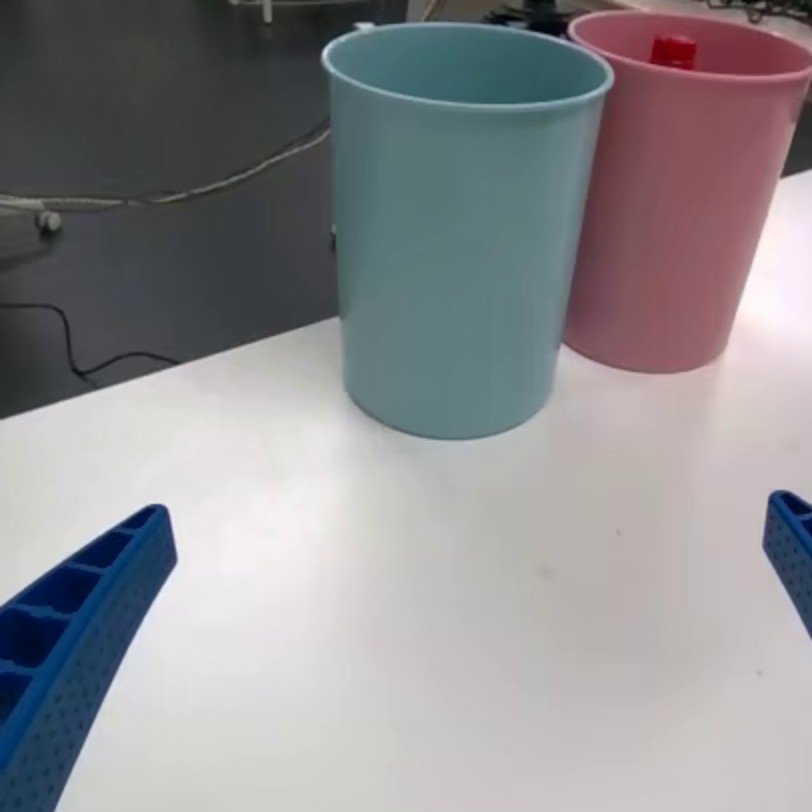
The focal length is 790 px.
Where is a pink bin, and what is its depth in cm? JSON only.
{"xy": [681, 191], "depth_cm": 48.9}
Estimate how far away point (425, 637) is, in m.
0.38
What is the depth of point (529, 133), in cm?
39.2
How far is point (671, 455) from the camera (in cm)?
50.3
